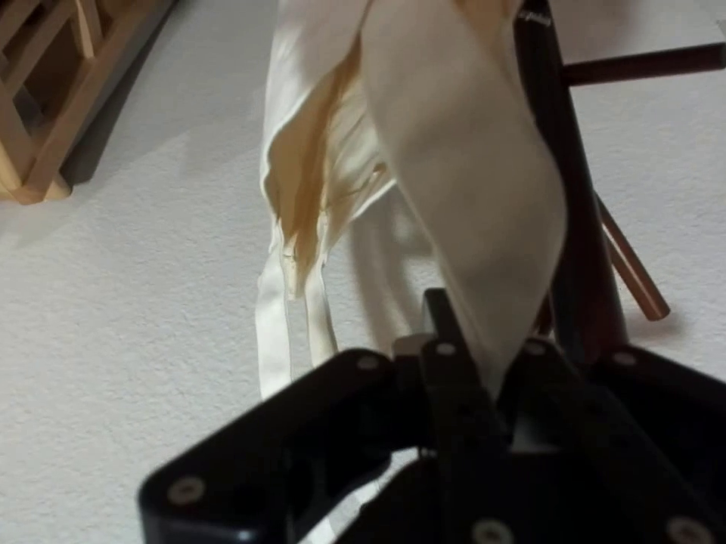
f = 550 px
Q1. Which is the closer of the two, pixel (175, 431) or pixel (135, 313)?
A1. pixel (175, 431)

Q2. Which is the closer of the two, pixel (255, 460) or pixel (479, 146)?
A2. pixel (255, 460)

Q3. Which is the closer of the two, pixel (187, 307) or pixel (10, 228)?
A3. pixel (187, 307)

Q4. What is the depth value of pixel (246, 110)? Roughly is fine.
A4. 92 centimetres

